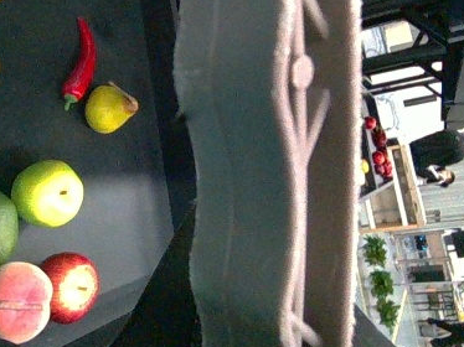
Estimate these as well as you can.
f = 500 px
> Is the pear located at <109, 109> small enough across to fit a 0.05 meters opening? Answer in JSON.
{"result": false}
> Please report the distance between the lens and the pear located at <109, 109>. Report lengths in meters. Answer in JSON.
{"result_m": 0.742}
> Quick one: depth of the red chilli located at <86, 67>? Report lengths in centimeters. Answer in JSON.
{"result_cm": 75.0}
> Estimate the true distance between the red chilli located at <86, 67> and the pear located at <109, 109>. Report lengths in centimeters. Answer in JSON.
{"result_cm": 7.4}
